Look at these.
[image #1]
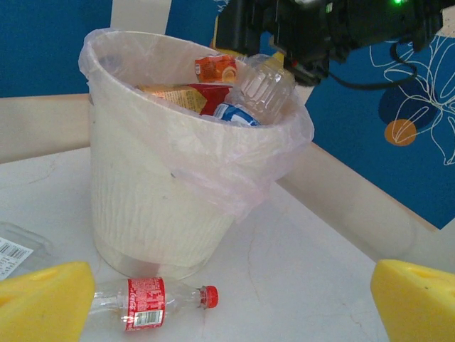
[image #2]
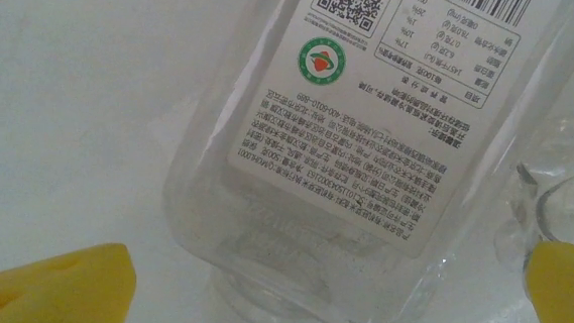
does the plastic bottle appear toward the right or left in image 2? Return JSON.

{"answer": "right"}

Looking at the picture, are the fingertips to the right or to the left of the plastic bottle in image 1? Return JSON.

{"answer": "right"}

